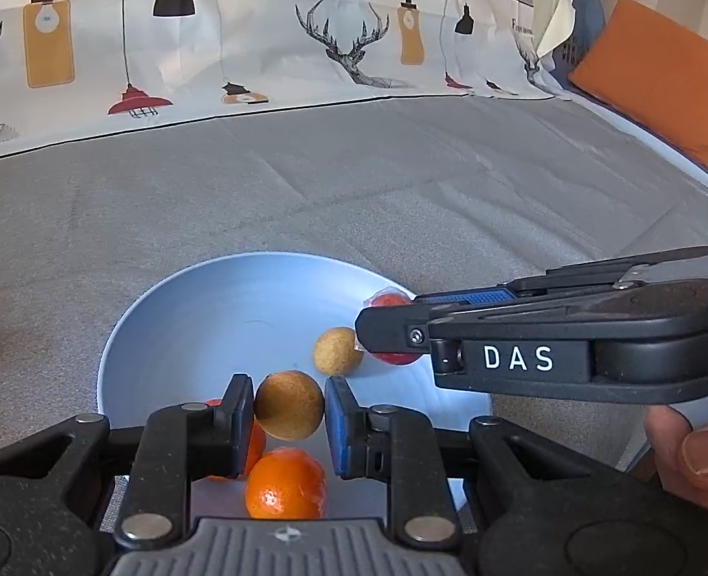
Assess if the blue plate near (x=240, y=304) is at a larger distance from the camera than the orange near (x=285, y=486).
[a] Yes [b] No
a
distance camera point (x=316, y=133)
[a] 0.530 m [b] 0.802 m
a
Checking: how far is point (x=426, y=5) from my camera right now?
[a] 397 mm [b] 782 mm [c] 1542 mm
b
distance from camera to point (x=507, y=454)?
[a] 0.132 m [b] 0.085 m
b
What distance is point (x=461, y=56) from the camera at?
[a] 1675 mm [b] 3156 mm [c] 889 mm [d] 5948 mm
c
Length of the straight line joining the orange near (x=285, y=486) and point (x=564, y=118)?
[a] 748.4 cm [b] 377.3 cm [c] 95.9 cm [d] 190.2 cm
c
